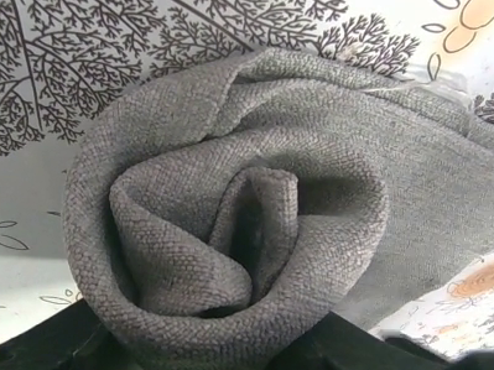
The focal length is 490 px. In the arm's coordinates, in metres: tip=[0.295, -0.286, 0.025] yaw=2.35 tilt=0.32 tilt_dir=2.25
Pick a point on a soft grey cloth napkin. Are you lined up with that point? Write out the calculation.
Soft grey cloth napkin: at (254, 193)
Where the gripper would land: (195, 250)
Gap right in the picture ≈ 0.008 m
Gap up in the picture ≈ 0.047 m
Picture right, in the arm's axes = (cos(yaw), sin(yaw)) = (cos(2.35), sin(2.35)) = (-0.703, 0.711)
Picture up, in the arm's axes = (-sin(yaw), cos(yaw)) = (-0.711, -0.703)
Move = gap right × picture right + gap up × picture up = 0.008 × (-0.703, 0.711) + 0.047 × (-0.711, -0.703) = (-0.039, -0.027) m
Target = tip + move = (0.295, -0.286) + (-0.039, -0.027) = (0.256, -0.313) m
Distance to move = √((-0.039)² + (-0.027)²) = 0.047 m
Lined up (within 0.02 m)? 0.047 ≥ 0.02, so no
